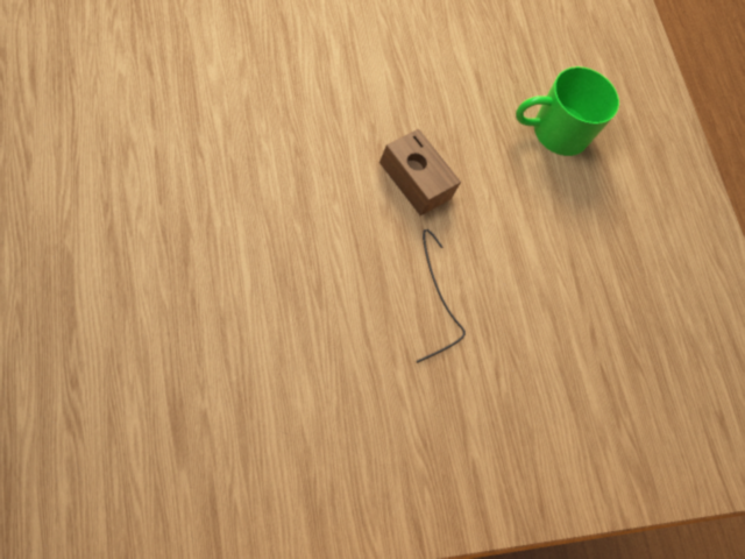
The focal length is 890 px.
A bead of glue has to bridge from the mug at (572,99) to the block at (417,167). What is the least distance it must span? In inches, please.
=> Around 5 inches
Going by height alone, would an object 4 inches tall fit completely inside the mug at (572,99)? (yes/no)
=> No
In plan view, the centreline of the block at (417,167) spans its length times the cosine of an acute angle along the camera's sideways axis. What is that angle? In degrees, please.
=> Around 54°
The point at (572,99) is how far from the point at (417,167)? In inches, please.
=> Around 10 inches
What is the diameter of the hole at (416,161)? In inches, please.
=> Around 1 inch
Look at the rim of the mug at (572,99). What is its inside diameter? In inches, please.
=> Around 3 inches
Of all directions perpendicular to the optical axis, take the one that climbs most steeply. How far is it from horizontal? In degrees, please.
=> Around 29°
